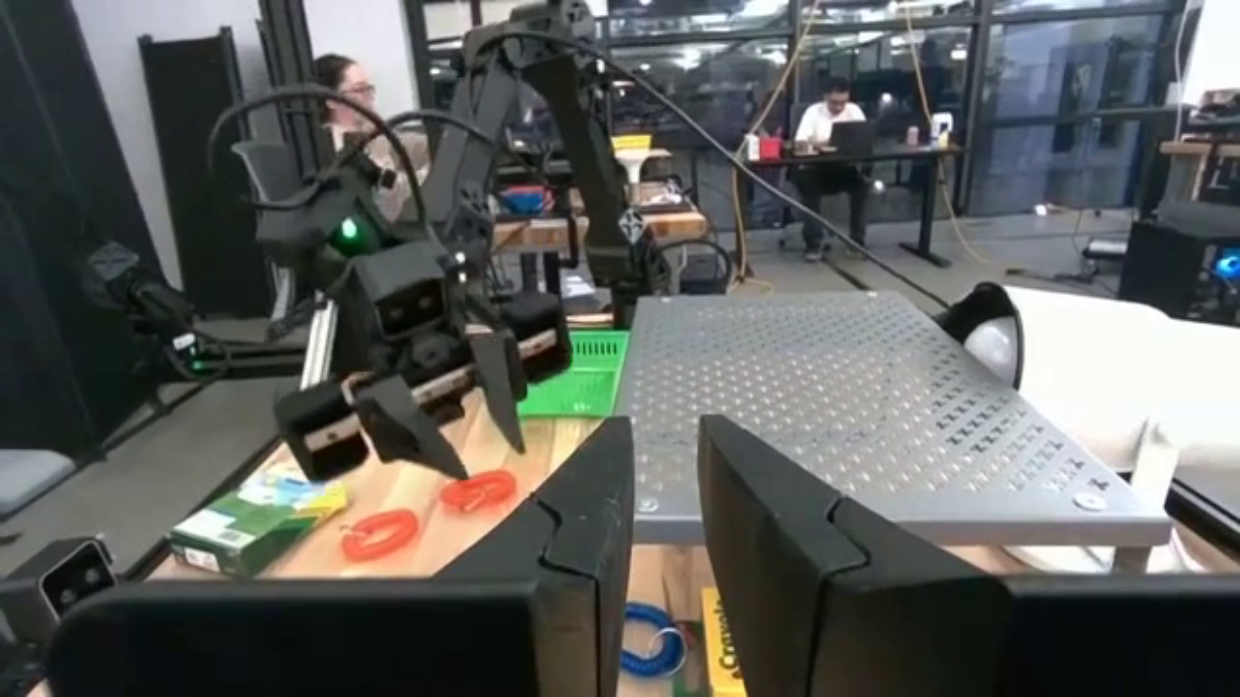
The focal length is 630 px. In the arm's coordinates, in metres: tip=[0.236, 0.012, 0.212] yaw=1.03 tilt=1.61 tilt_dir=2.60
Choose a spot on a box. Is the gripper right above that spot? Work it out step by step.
Box: at (252, 523)
Where the gripper would land: below the image
Gap right in the image ≈ -0.291 m
Gap up in the image ≈ 0.283 m
Image right, in the arm's axes = (cos(yaw), sin(yaw)) = (cos(1.03), sin(1.03)) = (0.515, 0.857)
Image up, in the arm's axes = (-sin(yaw), cos(yaw)) = (-0.857, 0.515)
Move = gap right × image right + gap up × image up = -0.291 × (0.515, 0.857) + 0.283 × (-0.857, 0.515) = (-0.392, -0.104) m
New position = tip + move = (0.236, 0.012) + (-0.392, -0.104) = (-0.156, -0.092) m
Length of the move = √((-0.392)² + (-0.104)²) = 0.406 m
Lined up (within 0.02 m)? 0.406 ≥ 0.02, so no
